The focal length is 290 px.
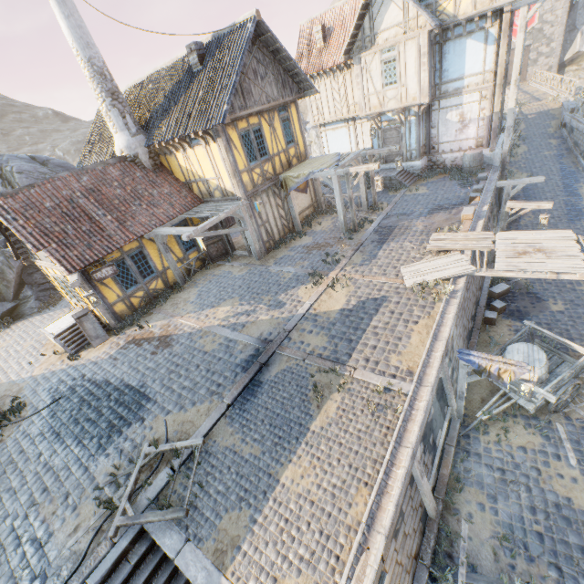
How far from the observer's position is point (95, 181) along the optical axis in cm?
1229

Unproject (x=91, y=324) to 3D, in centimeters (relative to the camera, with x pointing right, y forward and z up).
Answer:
(-827, 1206, -134)

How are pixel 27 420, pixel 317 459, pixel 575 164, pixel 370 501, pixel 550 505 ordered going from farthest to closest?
pixel 575 164
pixel 27 420
pixel 550 505
pixel 317 459
pixel 370 501

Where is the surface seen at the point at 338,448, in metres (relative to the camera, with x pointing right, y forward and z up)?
(0.95, 5.93, -3.18)

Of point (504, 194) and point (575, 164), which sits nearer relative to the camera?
point (504, 194)

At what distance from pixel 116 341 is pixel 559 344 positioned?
16.2 meters

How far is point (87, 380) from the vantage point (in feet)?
32.4

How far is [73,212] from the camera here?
37.1 ft

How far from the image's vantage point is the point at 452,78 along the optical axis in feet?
50.8

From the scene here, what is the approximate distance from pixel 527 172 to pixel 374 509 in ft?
76.6

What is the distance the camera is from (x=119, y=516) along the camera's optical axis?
18.8ft

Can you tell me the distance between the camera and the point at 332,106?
20016 mm

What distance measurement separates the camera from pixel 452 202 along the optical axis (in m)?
14.1

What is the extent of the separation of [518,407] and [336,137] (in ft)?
65.9

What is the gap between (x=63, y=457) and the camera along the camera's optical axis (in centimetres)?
748

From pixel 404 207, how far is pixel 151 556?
1574cm

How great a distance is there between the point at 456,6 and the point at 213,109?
12592 millimetres

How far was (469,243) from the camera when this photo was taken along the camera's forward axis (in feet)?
33.9

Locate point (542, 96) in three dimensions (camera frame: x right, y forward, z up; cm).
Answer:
(2419, 2820, 1890)

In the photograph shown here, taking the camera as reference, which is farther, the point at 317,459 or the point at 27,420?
the point at 27,420

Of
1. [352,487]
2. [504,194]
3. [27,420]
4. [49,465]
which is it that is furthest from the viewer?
[504,194]

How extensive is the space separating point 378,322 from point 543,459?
17.7ft

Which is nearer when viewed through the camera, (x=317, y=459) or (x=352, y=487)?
(x=352, y=487)
